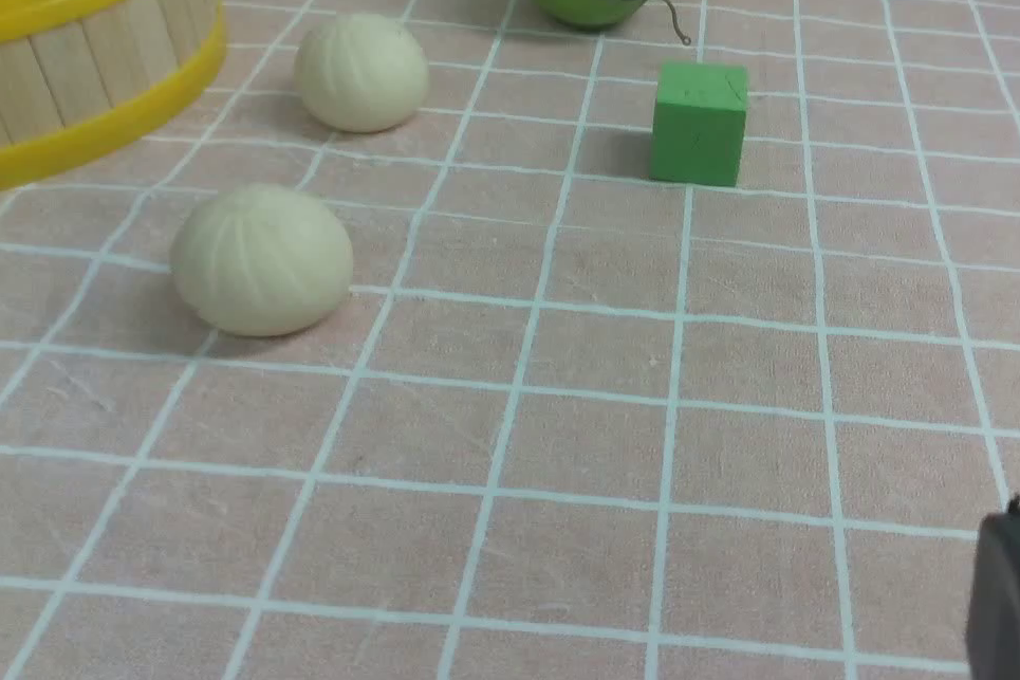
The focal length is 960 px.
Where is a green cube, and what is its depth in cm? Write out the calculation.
Location: (704, 90)
Edges: (693, 183), (705, 63)
Span in pixels = sqrt((705 - 693)^2 + (183 - 63)^2) = 121 px
Physical span ≈ 4.8 cm
Depth = focal length * physical span / span in pixels = 960 * 4.8 / 121 = 38.1 cm
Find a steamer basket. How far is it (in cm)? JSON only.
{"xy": [93, 26], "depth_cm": 35.0}
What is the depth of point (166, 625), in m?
0.237
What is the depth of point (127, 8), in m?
0.359
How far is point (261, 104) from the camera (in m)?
0.409
